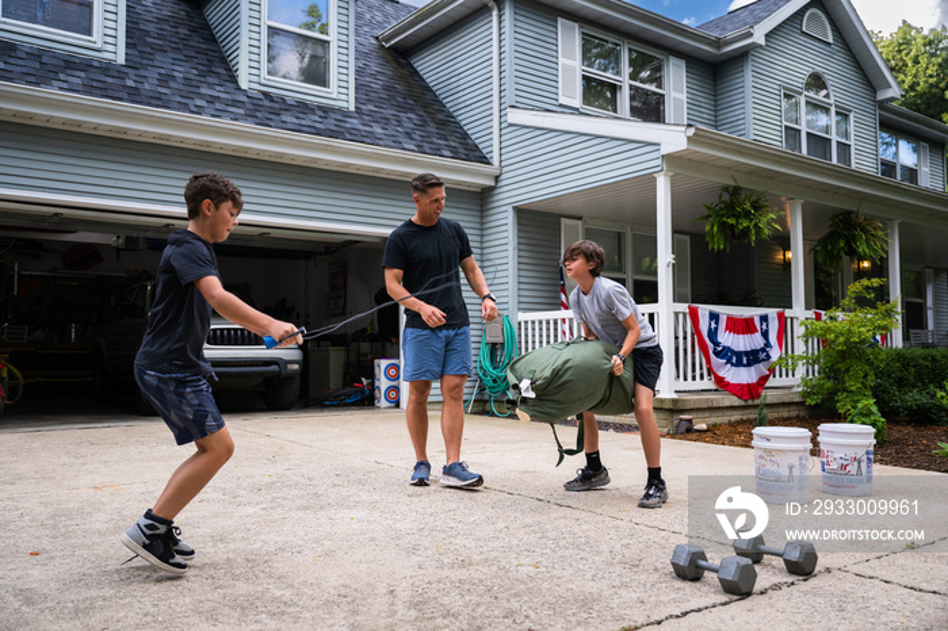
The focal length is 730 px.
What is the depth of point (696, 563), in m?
2.501
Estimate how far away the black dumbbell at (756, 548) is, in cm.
269.1
